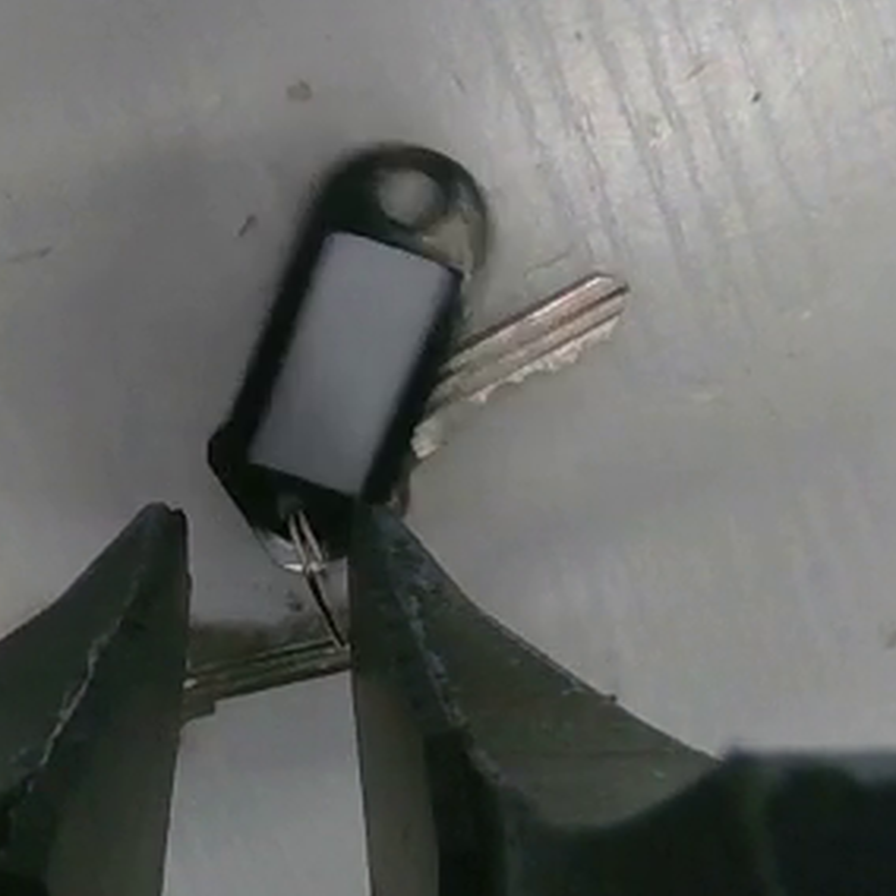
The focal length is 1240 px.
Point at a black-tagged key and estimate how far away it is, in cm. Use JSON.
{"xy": [358, 332], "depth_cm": 14.8}
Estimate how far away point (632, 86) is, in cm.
14.1
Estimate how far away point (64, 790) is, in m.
0.067
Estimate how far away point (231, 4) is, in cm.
14.2
